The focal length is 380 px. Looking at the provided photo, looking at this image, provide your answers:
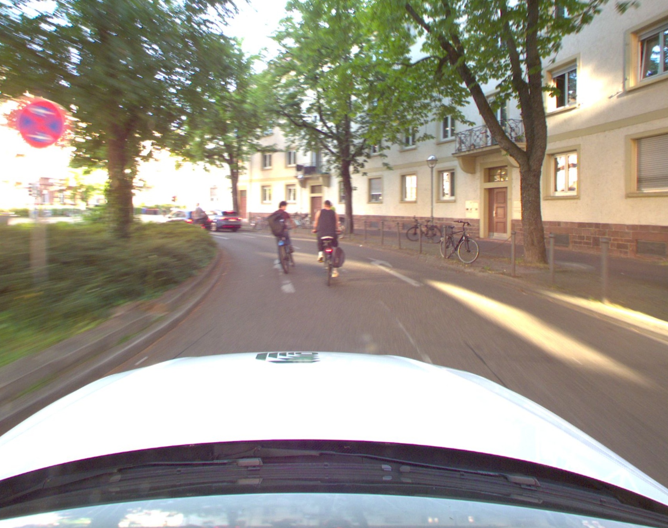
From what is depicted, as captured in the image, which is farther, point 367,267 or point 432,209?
point 432,209

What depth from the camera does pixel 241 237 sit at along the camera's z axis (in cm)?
2026

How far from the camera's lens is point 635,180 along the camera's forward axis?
12.0 m

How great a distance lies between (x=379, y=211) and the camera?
2500cm

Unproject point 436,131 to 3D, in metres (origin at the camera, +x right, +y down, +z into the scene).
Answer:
(5.32, -6.93, 20.26)

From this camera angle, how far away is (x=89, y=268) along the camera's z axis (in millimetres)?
5203

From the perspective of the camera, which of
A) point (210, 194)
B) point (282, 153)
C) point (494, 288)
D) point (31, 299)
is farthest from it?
point (210, 194)

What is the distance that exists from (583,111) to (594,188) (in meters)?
2.51

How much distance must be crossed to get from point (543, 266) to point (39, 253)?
421 inches

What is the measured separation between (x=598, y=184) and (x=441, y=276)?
7.41 m

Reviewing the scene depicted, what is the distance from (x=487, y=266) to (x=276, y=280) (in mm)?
5395

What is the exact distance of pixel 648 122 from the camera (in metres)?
11.3

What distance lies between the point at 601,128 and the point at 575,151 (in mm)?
1290

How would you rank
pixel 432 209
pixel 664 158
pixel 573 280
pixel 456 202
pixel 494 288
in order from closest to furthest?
pixel 494 288
pixel 573 280
pixel 664 158
pixel 456 202
pixel 432 209

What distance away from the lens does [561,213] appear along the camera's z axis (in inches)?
567

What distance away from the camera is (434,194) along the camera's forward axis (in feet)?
67.2

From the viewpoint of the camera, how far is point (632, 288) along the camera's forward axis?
7944mm

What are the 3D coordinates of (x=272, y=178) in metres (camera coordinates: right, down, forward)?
(-5.56, -7.44, 32.79)

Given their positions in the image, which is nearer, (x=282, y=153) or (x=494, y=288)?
(x=494, y=288)

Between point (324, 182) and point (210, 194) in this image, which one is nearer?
point (324, 182)

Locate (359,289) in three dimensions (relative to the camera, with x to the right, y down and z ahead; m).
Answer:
(0.44, 0.45, 7.44)

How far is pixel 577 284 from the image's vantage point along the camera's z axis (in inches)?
327

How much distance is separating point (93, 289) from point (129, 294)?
2.66 ft
